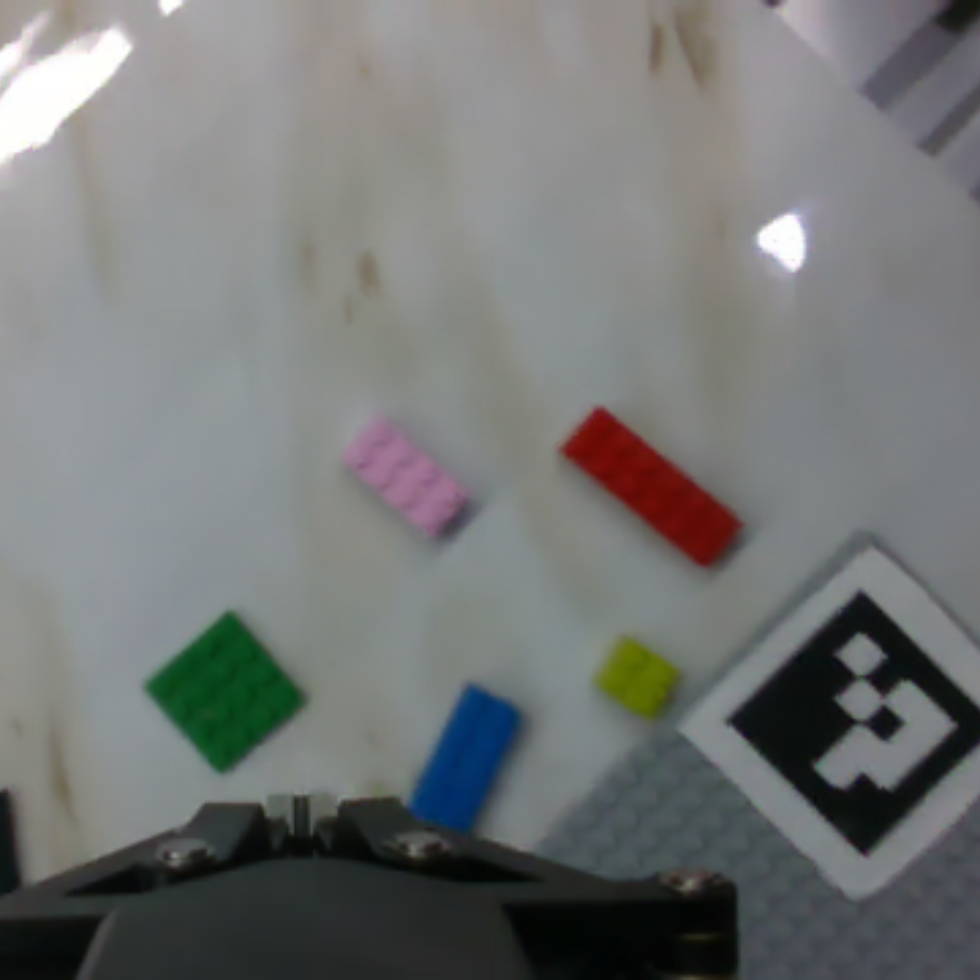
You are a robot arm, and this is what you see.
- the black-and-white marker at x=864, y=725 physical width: 7.1 cm.
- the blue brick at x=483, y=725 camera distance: 32.8 cm.
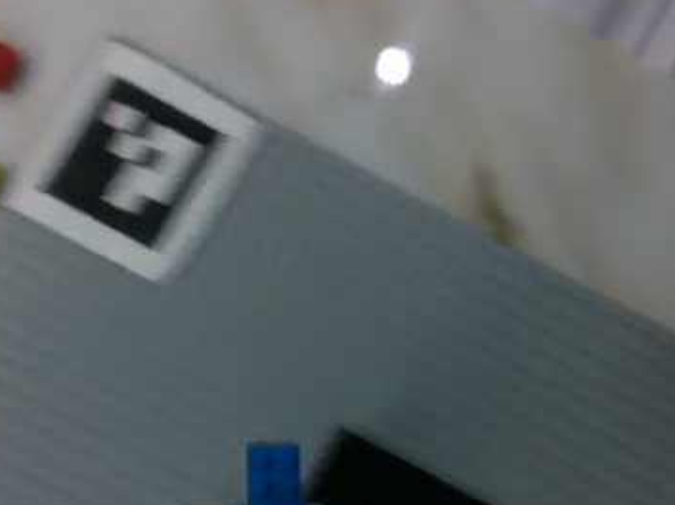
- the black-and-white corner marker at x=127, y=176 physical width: 6.5 cm.
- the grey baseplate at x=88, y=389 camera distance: 30.6 cm.
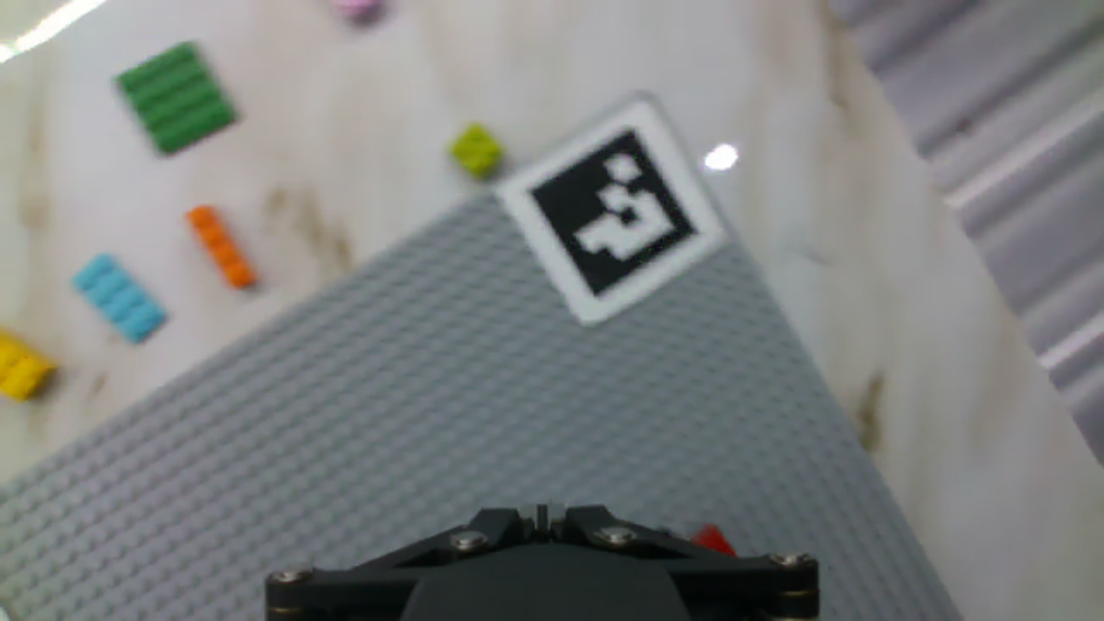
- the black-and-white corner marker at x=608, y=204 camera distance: 30.8 cm.
